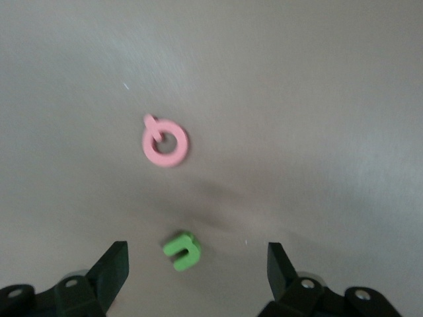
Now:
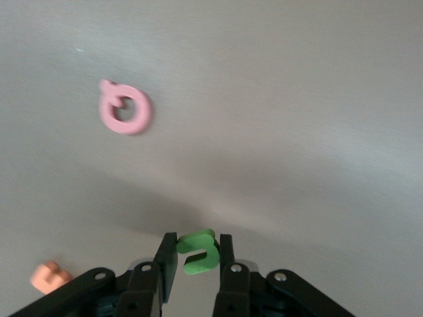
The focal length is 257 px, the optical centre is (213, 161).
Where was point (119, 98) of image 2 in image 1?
[160, 132]
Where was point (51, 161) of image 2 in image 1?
[94, 186]
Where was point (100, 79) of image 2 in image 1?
[144, 114]
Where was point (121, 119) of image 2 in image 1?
[162, 152]
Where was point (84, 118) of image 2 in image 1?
[126, 148]
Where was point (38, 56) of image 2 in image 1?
[87, 91]
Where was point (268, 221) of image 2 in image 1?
[294, 251]
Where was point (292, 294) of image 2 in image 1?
on the gripper
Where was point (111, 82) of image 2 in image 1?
[153, 117]
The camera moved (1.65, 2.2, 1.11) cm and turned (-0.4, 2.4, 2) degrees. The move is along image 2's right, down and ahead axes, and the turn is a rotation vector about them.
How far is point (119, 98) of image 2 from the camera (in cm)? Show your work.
Same point in image 1: (160, 132)
Lens distortion: small
Without the rotation = (160, 132) rotated by (0.4, -2.4, -2) degrees = (148, 132)
Shift in y = 132 - 98 = 34 px
Pixels from centre = 132 - 161 = -29 px
Depth = (focal length · move down - pixels from centre · move ahead) / shift = (257 · 2.2 - (-29) · 1.11) / 34 = (565.4 - (-32.19)) / 34 = 597.59 / 34 = 17.6 cm
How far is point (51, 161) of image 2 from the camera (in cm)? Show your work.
Same point in image 1: (94, 186)
Lens distortion: small
Without the rotation = (94, 186) rotated by (0.4, -2.4, -2) degrees = (82, 189)
Shift in x = 82 - 51 = 31 px
Pixels from centre = 82 - 213 = -131 px
Depth = (focal length · move right - pixels from centre · move ahead) / shift = (257 · 1.65 - (-131) · 1.11) / 31 = (424.05 - (-145.41)) / 31 = 569.46 / 31 = 18.4 cm
